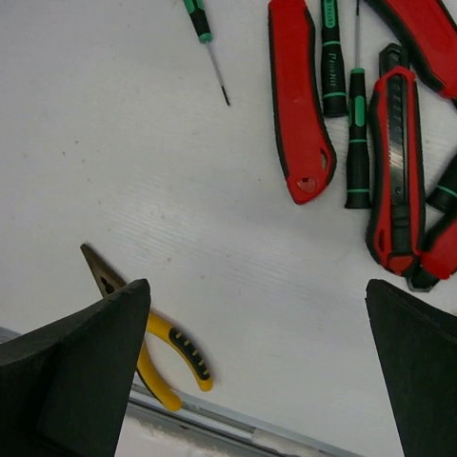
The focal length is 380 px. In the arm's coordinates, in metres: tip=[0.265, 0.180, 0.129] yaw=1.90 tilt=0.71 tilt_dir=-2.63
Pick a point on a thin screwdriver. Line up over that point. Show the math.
Thin screwdriver: at (202, 18)
Spot straight below the gripper: (287, 234)
Error right in the image ≈ -0.059 m
Error up in the image ≈ 0.158 m
Image right, in the arm's axes = (cos(yaw), sin(yaw)) = (cos(1.90), sin(1.90)) = (-0.323, 0.946)
Image up, in the arm's axes = (-sin(yaw), cos(yaw)) = (-0.946, -0.323)
Move = error right × image right + error up × image up = -0.059 × (-0.323, 0.946) + 0.158 × (-0.946, -0.323) = (-0.130, -0.107) m
New position = tip + move = (0.265, 0.180) + (-0.130, -0.107) = (0.135, 0.073) m
Distance to move = √((-0.130)² + (-0.107)²) = 0.168 m
Lined up already (within 0.02 m)? 0.168 ≥ 0.02, so no
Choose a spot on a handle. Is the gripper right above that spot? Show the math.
Handle: at (358, 162)
Spot straight below the gripper: (287, 234)
Error right in the image ≈ 0.051 m
Error up in the image ≈ 0.053 m
Image right, in the arm's axes = (cos(yaw), sin(yaw)) = (cos(1.90), sin(1.90)) = (-0.323, 0.946)
Image up, in the arm's axes = (-sin(yaw), cos(yaw)) = (-0.946, -0.323)
Move = error right × image right + error up × image up = 0.051 × (-0.323, 0.946) + 0.053 × (-0.946, -0.323) = (-0.067, 0.031) m
New position = tip + move = (0.265, 0.180) + (-0.067, 0.031) = (0.198, 0.211) m
Distance to move = √((-0.067)² + 0.031²) = 0.074 m
Lined up (within 0.02 m)? 0.074 ≥ 0.02, so no
